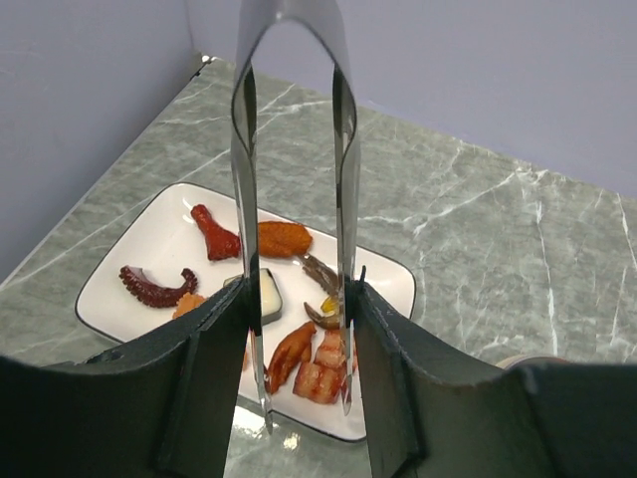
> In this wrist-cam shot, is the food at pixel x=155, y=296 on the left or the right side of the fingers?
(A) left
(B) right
A
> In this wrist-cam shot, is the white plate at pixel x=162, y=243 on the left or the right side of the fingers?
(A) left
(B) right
A
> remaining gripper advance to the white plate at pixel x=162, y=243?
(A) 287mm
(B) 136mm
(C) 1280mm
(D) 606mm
B
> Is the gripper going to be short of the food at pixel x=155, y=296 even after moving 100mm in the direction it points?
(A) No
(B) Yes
A
